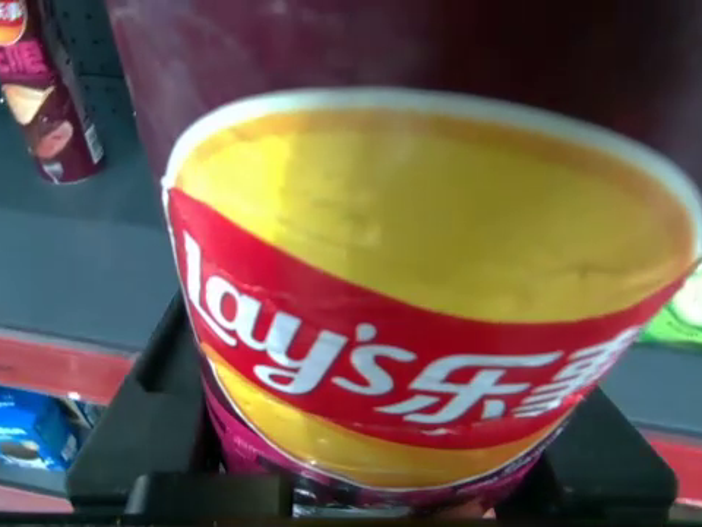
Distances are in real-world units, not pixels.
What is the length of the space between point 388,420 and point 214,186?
0.037 meters

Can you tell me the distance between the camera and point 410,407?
0.061 m

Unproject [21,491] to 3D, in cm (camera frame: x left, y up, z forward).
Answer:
(45.4, -31.4, 61.6)

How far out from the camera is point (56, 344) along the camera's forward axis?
33.1 centimetres

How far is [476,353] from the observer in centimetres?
5.5

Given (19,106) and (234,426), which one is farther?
(19,106)

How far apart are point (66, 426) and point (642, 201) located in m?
0.763

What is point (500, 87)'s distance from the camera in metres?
0.038

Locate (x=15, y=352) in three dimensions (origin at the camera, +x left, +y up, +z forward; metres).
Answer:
(0.251, -0.066, 0.335)

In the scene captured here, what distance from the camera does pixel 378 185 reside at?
0.043 meters

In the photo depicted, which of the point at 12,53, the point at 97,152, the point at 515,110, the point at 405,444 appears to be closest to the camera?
the point at 515,110

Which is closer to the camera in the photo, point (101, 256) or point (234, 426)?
point (234, 426)

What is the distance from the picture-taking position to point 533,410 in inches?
2.53

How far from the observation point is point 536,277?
49 millimetres

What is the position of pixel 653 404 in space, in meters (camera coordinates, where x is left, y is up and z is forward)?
(-0.198, -0.093, 0.331)

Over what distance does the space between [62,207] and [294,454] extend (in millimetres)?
443

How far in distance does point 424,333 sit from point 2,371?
16.09 inches

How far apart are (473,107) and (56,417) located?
2.422ft

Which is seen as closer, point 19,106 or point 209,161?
point 209,161

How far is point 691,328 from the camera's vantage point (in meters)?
0.342

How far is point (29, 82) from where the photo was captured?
1.254ft

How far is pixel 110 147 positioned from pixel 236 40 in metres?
0.521

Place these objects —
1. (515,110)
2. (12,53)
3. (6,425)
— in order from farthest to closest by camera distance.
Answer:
(6,425) → (12,53) → (515,110)
